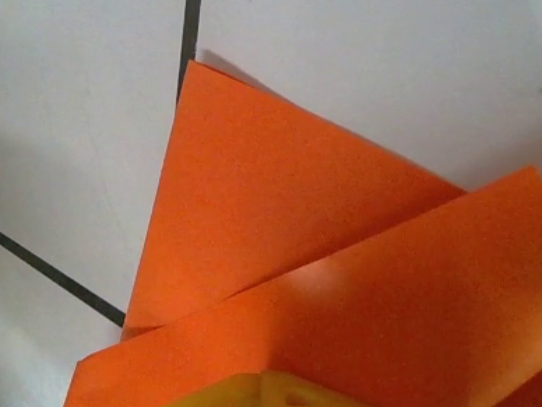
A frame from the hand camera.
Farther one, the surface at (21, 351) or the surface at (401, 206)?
surface at (21, 351)

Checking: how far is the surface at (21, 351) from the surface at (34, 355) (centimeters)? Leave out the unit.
0.8

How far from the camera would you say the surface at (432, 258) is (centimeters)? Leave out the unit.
7.0

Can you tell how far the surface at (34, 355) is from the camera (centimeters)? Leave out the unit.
15.2

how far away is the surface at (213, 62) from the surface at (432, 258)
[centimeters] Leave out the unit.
5.1

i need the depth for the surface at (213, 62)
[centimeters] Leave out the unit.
9.6

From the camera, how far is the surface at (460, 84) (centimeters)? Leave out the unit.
7.0

